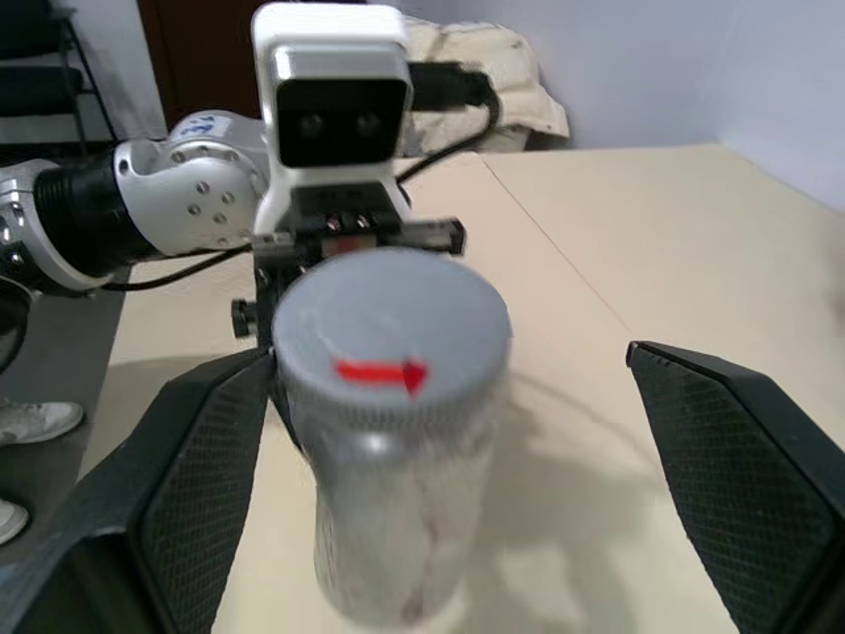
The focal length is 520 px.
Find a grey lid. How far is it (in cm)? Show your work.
Position in the image: (379, 307)
Edges: (273, 332), (510, 332)
Size in the image = 510 - 273 = 237 px
Real size ≈ 4.3 cm
Distance = focal length · real size / size in the image = 520 · 4.3 / 237 = 9.4 cm
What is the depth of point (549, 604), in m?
0.256
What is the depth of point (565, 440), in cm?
32.8
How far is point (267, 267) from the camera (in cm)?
17.0
